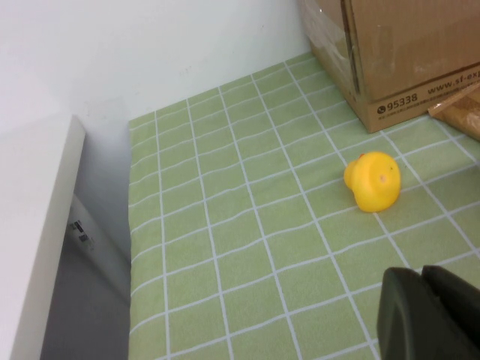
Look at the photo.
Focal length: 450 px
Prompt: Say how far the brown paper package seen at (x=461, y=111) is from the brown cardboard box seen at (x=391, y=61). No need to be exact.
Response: 80 mm

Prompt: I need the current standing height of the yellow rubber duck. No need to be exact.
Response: 39 mm

